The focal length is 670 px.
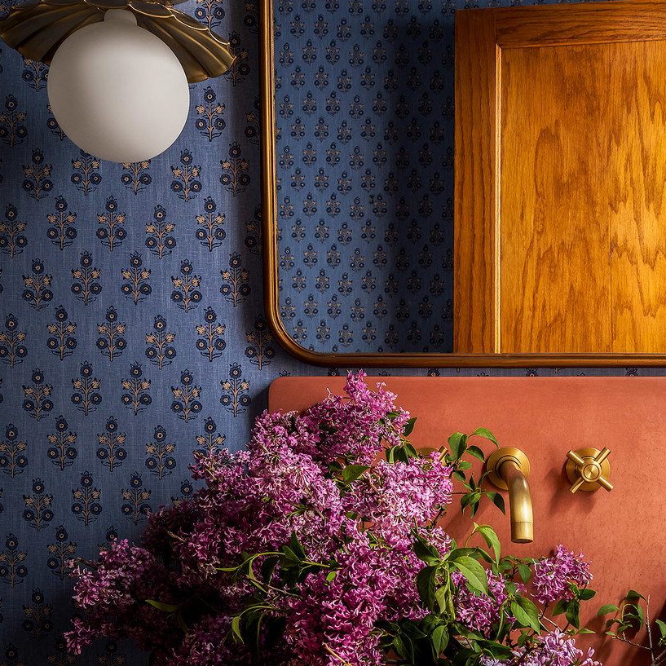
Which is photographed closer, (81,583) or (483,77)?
(81,583)

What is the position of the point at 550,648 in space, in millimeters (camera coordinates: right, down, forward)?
(205, 296, 622)

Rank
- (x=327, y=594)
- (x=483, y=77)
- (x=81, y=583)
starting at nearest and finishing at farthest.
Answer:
(x=327, y=594), (x=81, y=583), (x=483, y=77)

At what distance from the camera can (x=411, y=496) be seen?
2.12ft

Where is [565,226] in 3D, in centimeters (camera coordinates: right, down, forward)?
(33, -15, 92)

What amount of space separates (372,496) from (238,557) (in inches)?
6.6

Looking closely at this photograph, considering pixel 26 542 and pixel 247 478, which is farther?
pixel 26 542

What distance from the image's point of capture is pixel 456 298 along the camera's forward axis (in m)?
0.93

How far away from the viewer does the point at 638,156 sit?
0.90m

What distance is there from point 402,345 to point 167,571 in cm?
42

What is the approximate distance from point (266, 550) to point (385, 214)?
49cm

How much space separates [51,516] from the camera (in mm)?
993

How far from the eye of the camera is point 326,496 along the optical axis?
0.66 m

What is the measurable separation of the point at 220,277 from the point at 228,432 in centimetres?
23

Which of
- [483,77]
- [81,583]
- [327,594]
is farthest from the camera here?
[483,77]

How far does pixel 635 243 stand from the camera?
904mm

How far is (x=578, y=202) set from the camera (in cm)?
92

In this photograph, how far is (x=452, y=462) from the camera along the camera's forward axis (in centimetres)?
82

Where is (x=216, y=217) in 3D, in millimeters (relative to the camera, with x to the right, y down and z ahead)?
(-169, -169, 976)

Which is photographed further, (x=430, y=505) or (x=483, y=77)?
(x=483, y=77)

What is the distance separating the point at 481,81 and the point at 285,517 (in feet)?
2.14

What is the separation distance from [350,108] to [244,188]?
0.19 meters

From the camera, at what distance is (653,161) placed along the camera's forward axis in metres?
0.90
